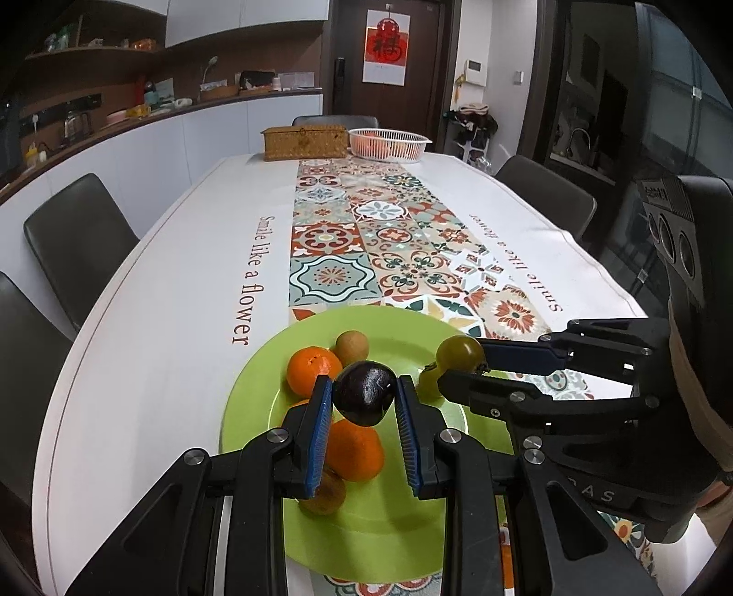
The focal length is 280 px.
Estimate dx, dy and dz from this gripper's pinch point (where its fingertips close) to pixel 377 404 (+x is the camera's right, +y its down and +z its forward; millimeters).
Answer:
(6, 3, -19)

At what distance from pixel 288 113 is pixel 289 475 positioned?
1.854 m

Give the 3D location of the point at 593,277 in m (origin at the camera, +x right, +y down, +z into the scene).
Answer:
(0.426, -0.063, 0.392)

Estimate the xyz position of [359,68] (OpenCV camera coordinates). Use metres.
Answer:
(-0.030, -1.833, 1.545)

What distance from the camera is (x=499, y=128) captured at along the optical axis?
5.164ft

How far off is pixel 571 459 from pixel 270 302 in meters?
0.285

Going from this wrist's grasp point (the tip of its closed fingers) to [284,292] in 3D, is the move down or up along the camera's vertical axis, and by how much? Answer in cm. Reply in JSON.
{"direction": "up", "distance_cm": 5.6}

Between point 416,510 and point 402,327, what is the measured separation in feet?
0.505

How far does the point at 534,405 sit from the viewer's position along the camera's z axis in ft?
0.300

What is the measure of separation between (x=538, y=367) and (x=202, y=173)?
78.39 inches

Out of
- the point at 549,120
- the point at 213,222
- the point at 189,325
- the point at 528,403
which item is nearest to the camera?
the point at 528,403

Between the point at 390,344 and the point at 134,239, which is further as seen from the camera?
the point at 134,239

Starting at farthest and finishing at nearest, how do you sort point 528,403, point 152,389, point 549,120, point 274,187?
point 549,120
point 274,187
point 152,389
point 528,403

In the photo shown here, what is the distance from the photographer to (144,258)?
0.346m

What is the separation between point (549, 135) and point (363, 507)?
6.953 feet

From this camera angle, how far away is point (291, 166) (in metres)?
0.693

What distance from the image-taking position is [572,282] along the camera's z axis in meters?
0.369

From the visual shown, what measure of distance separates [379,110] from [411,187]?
1.798 m

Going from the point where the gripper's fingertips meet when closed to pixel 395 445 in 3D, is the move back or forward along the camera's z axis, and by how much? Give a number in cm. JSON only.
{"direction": "forward", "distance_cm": 5.2}

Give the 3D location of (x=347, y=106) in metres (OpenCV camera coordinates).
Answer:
(-0.119, -1.586, 1.756)

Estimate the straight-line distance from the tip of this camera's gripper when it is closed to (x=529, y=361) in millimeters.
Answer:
91

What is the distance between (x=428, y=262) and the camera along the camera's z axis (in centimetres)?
36.3

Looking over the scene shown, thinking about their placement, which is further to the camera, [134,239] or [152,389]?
[134,239]

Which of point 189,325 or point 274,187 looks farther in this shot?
point 274,187

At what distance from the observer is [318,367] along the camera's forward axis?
0.623 feet

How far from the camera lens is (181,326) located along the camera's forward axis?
0.254 metres

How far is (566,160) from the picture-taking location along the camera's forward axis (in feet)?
4.920
